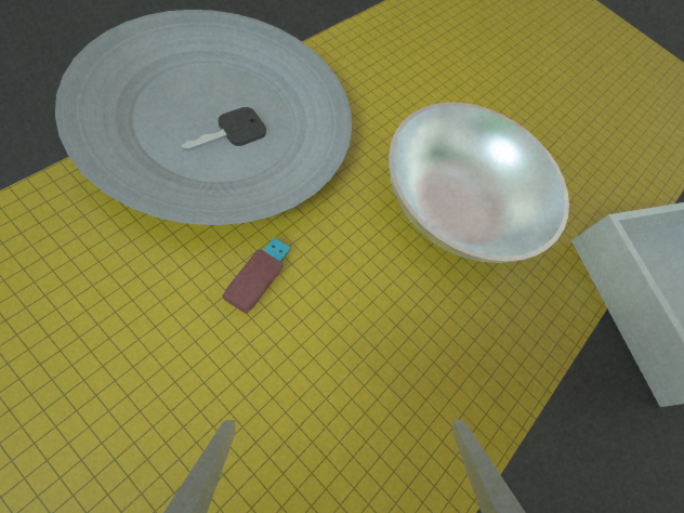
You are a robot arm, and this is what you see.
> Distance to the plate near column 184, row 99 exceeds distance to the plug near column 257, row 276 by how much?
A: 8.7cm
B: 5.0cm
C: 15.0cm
B
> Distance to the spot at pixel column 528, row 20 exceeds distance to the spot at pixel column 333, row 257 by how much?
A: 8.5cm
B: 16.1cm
B
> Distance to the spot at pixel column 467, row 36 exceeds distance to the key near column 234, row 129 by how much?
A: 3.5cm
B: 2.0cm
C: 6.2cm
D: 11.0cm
D
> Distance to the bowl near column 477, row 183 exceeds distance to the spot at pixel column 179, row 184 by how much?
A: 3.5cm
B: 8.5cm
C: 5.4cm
C
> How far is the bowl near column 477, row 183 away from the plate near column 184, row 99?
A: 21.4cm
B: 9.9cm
A
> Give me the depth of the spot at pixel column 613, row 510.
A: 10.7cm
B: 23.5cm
B
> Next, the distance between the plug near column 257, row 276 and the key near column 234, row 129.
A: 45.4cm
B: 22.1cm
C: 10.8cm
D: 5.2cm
C
